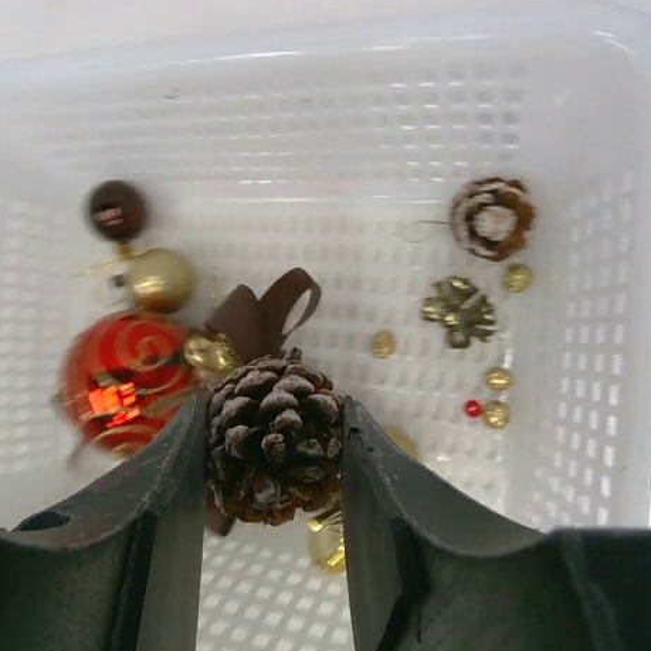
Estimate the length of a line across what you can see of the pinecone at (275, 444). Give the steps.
Actual size ~ 4.4 cm
Edges: (275, 356), (275, 525)
Apparent size = 525 - 356 = 169 px
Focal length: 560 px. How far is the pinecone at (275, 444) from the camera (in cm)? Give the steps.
Distance = focal length * actual size / apparent size = 560 * 4.4 / 169 = 14.6 cm
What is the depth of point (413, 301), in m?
0.290
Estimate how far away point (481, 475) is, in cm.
27.9
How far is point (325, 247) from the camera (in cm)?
30.8
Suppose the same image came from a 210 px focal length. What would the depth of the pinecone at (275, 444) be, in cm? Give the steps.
Distance = focal length * actual size / apparent size = 210 * 4.4 / 169 = 5.5 cm
